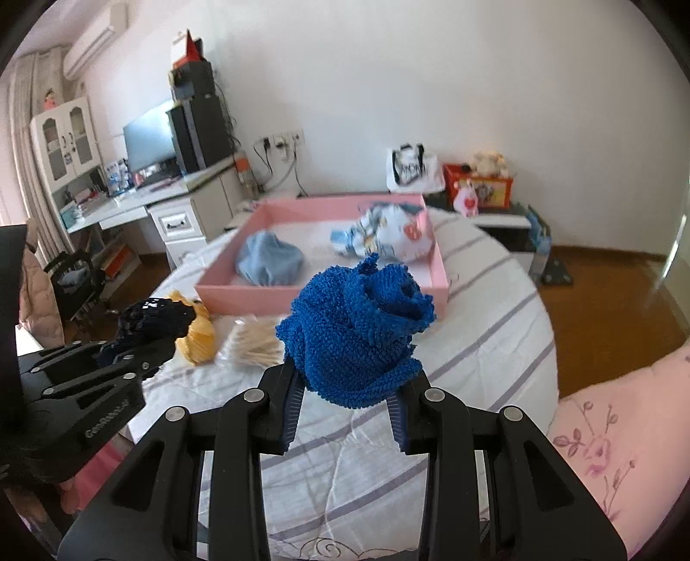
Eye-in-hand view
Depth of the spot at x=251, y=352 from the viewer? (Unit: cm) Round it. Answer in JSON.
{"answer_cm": 25}
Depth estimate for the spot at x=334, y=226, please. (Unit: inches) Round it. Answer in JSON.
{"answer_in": 19}
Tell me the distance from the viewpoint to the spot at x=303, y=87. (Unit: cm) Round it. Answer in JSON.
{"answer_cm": 117}
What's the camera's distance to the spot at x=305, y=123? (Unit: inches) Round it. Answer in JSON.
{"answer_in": 52}
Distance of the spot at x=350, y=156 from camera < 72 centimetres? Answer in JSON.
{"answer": false}
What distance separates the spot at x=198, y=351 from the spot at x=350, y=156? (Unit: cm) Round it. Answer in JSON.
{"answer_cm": 140}
